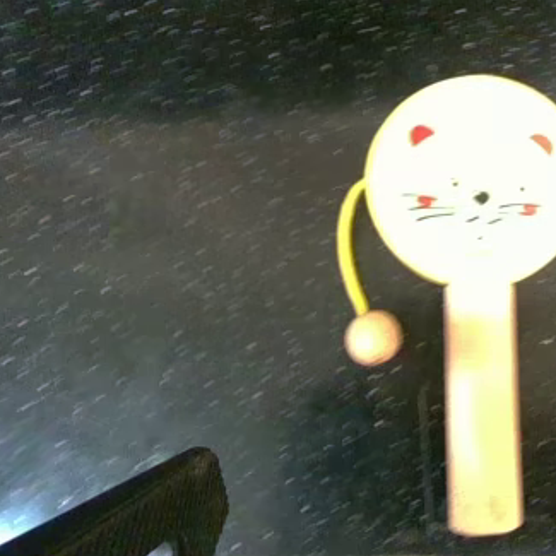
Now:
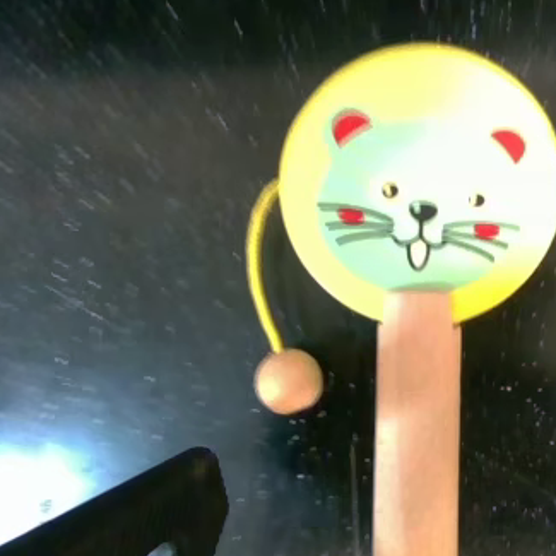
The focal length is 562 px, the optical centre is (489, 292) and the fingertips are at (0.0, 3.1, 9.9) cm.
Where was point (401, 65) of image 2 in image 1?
[458, 89]
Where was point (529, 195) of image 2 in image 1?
out of view
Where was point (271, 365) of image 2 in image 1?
[357, 326]
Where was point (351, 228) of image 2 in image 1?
[427, 211]
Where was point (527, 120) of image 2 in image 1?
out of view
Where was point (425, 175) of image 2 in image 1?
[480, 169]
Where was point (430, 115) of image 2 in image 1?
[481, 125]
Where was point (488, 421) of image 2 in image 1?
[531, 371]
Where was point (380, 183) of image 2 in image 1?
[446, 178]
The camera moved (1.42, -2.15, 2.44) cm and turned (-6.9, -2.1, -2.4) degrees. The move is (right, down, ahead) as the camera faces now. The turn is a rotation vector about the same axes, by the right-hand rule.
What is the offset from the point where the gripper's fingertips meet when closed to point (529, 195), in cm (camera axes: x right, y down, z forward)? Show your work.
In image 1: out of view, so can't triangulate
Depth by eye ≈ 8.8 cm
Right of the camera = (x − centre x) × depth / focal length = (529 − 489) × 8.8 / 562 = 0.6 cm
Down from the camera = (y − centre y) × depth / focal length = (195 − 292) × 8.8 / 562 = -1.5 cm
Offset = (right, down, depth) − fingertips = (0.6, -1.5, 8.8) − (0.0, 3.1, 9.9) = (0.6, -4.6, -1.1) cm
If I closed now, would that point be between the fingertips? no
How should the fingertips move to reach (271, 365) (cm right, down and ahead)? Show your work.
In image 1: (357, 326)
Lens distortion: small
Corrected for the turn = (357, 326) rotated by (6.9, 2.1, 2.4) degrees = (379, 253)
Shift in y = 253 − 365 = -112 px
Pixels from centre = 253 − 292 = -39 px
Depth = (focal length × move down − pixels from centre × move ahead) / shift = (562 × (-2.15) − (-39) × 2.44) / (-112) = (-1208.3 − (-95.16)) / (-112) = -1113.14 / (-112) = 9.9 cm
Right of the camera = (x − centre x) × depth / focal length = (271 − 489) × 9.9 / 562 = -3.8 cm
Down from the camera = (y − centre y) × depth / focal length = (365 − 292) × 9.9 / 562 = 1.3 cm
Offset = (right, down, depth) − fingertips = (-3.8, 1.3, 9.9) − (0.0, 3.1, 9.9) = (-3.8, -1.8, 0.0) cm
If I closed now, would that point be between the fingertips? maybe
